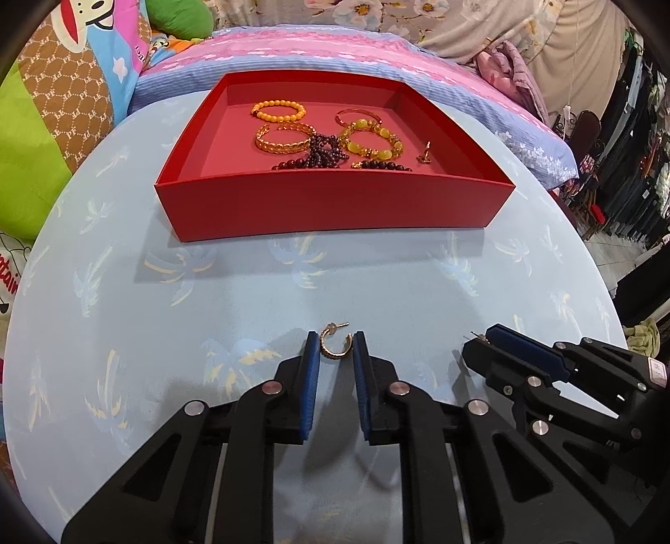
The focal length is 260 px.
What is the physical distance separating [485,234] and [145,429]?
10.83 inches

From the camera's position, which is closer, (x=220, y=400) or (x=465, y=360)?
(x=220, y=400)

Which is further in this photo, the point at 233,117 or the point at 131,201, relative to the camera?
the point at 233,117

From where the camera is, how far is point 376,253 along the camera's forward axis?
164 mm

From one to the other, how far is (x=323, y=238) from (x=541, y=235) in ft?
0.782

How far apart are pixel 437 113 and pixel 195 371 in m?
0.314

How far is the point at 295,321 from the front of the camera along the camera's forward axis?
13.3 cm

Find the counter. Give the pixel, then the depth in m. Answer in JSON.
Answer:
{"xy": [377, 285], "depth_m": 0.152}

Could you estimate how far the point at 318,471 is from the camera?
0.092 meters

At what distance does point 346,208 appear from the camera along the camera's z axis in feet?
0.495

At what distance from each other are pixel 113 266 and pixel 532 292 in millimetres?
321

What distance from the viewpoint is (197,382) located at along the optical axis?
0.349 feet

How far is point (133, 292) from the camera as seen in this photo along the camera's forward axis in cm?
12.4

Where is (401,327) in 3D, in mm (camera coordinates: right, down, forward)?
(37, 32, 139)

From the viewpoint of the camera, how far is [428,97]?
0.425 meters

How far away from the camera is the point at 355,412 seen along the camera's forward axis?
0.111m

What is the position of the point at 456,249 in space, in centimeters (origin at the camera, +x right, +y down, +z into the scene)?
(9.1, -1.7, 17.8)

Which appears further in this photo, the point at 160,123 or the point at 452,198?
the point at 160,123
